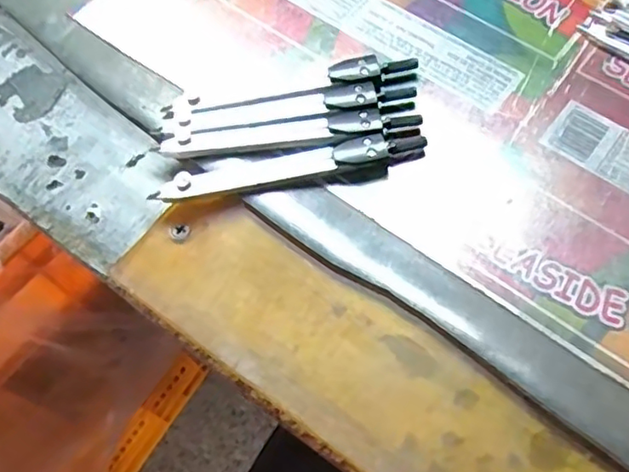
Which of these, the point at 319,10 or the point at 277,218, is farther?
the point at 319,10

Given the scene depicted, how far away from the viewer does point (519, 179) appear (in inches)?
10.15

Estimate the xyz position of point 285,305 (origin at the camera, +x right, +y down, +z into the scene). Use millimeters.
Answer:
(-11, 27, 239)

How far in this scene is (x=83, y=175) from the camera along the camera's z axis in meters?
0.276

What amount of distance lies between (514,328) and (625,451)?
54mm

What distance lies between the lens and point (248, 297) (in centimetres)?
24.1

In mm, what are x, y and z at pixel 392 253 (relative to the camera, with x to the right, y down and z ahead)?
(31, 7, 242)

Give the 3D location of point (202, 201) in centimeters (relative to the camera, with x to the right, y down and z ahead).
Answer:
(-4.6, -1.4, 25.7)

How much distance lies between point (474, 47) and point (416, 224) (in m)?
0.102

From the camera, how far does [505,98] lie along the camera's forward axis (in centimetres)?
27.6

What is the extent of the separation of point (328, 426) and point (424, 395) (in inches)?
1.42

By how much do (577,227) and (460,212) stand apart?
4.7 centimetres

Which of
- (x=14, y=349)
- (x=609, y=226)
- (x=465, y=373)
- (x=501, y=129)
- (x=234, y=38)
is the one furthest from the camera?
(x=14, y=349)

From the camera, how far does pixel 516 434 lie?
8.29 inches

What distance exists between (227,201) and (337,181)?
0.047 meters

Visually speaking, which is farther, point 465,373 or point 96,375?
point 96,375

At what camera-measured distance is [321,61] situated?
0.957 ft

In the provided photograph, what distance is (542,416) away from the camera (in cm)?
21.0

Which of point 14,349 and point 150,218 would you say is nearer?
point 150,218

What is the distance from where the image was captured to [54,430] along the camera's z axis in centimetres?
55.2

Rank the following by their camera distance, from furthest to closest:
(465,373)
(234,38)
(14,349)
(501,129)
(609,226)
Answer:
(14,349) > (234,38) > (501,129) > (609,226) > (465,373)

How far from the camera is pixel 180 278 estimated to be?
0.806 feet

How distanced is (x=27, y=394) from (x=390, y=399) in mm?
402
